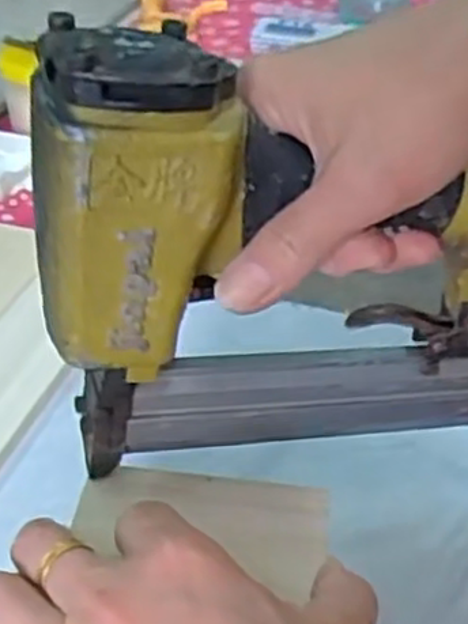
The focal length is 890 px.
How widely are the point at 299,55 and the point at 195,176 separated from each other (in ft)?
0.23

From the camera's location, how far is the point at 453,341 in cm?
37.3

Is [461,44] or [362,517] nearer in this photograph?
[461,44]

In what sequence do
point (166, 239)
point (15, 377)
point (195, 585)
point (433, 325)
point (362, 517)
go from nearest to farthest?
point (195, 585)
point (166, 239)
point (433, 325)
point (362, 517)
point (15, 377)

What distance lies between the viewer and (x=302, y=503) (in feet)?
1.16

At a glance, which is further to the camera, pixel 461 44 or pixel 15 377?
pixel 15 377

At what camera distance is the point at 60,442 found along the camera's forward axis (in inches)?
18.04

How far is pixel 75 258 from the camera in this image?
27.8 cm

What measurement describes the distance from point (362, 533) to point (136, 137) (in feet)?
0.78

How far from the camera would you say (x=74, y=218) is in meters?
0.27

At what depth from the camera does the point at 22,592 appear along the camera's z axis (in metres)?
0.28

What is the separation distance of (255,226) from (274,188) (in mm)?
14

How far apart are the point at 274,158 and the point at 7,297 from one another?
0.29 m

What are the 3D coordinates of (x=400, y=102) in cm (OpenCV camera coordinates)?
(5.0, -6.2, 27.8)

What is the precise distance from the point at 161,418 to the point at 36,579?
0.09 metres

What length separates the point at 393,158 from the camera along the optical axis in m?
0.28

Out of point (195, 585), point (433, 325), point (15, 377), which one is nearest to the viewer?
point (195, 585)

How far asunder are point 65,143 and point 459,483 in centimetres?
28.5

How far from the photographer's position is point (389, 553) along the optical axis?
0.41 meters

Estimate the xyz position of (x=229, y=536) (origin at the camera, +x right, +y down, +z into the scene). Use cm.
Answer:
(-0.2, 8.8, 34.1)

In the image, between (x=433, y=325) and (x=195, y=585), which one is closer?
(x=195, y=585)

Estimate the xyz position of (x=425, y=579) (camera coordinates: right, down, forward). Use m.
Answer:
(0.088, 0.123, 0.399)

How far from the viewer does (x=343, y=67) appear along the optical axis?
30.0 cm
